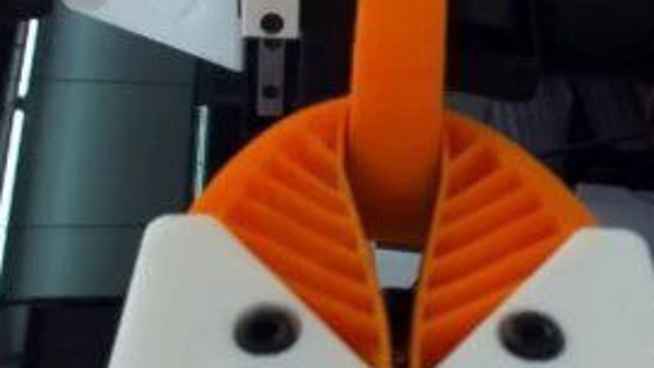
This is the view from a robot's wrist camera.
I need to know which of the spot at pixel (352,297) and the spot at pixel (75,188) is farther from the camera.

the spot at pixel (75,188)

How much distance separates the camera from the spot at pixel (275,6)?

27.7 centimetres

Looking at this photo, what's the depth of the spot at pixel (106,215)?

370.8 centimetres

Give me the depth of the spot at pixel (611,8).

39.9 centimetres

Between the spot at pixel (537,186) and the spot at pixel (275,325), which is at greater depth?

the spot at pixel (537,186)

